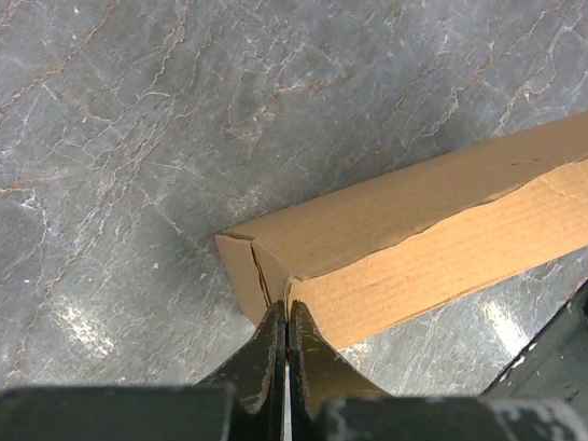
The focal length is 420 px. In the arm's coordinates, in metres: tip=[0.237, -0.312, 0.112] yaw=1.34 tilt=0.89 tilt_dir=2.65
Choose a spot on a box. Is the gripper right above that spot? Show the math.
Box: pixel (291, 256)
Going straight down, the gripper lands at: (249, 296)
Offset right in the image ≈ -0.003 m
Offset up in the image ≈ 0.021 m
Image right, in the arm's axes = (cos(yaw), sin(yaw)) = (cos(1.34), sin(1.34)) = (0.229, 0.973)
Image up, in the arm's axes = (-sin(yaw), cos(yaw)) = (-0.973, 0.229)
Move = offset right × image right + offset up × image up = -0.003 × (0.229, 0.973) + 0.021 × (-0.973, 0.229) = (-0.021, 0.002) m
Goal = tip + move = (0.237, -0.312) + (-0.021, 0.002) = (0.216, -0.310) m
Distance to move = √((-0.021)² + 0.002²) = 0.021 m
Lined up (within 0.02 m)? 0.021 ≥ 0.02, so no
